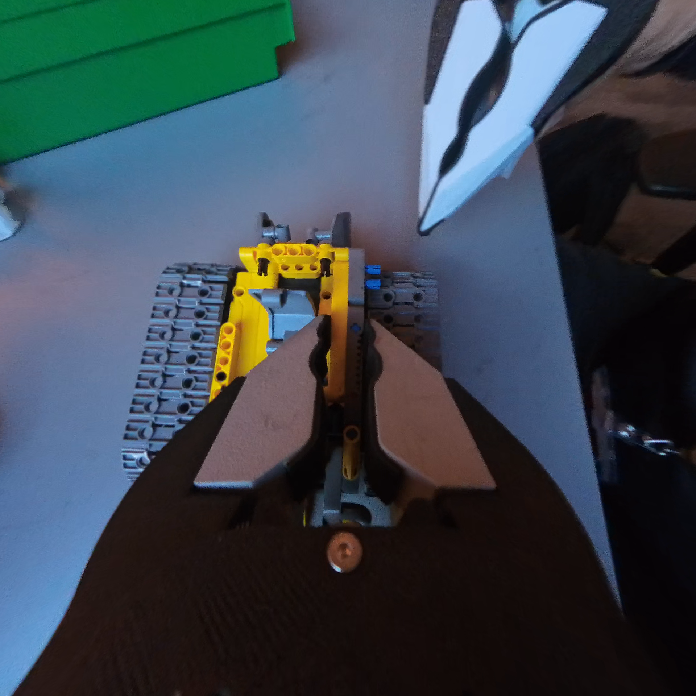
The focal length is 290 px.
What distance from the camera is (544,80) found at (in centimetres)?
12.8

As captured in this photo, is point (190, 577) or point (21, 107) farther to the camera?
point (21, 107)

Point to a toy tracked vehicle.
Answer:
(293, 287)

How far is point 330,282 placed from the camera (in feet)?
0.501

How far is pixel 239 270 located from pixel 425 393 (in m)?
0.134

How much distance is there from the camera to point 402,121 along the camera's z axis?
0.872 feet

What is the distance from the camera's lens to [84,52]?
8.31 inches

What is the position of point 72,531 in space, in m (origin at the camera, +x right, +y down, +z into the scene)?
(-0.159, 0.106, 0.169)

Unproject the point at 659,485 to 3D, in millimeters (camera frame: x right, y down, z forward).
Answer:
(225, 100, 211)

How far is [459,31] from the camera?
144 mm

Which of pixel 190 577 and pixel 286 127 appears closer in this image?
pixel 190 577

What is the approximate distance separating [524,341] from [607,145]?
2.205ft

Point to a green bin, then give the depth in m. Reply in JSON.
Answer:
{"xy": [132, 63], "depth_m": 0.228}

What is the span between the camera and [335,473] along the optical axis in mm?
128

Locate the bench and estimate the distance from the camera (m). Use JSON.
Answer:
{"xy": [95, 234], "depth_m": 0.230}

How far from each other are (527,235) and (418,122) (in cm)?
14.4

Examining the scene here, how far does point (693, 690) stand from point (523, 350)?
0.273 meters

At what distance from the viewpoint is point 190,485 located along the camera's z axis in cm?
6.4

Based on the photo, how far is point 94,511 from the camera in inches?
6.77

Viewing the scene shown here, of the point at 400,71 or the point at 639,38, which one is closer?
the point at 639,38
